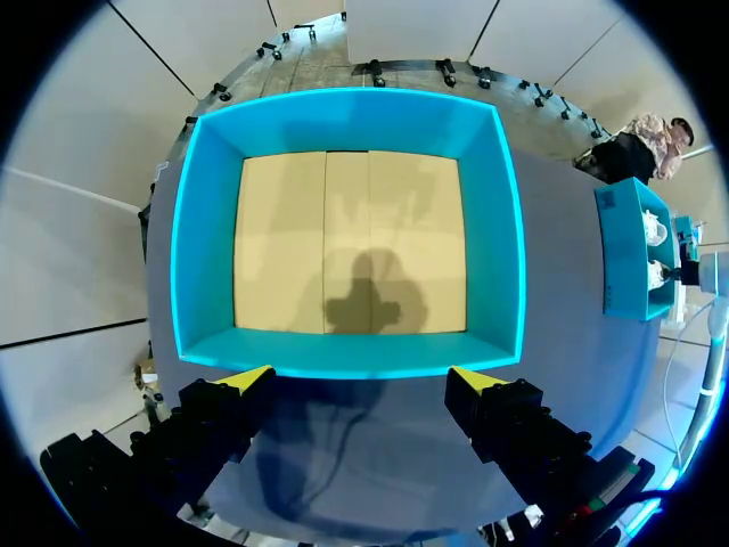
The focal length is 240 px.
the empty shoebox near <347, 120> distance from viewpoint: 259 mm
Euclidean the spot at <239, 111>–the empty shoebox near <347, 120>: 140 mm
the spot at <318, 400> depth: 343 mm
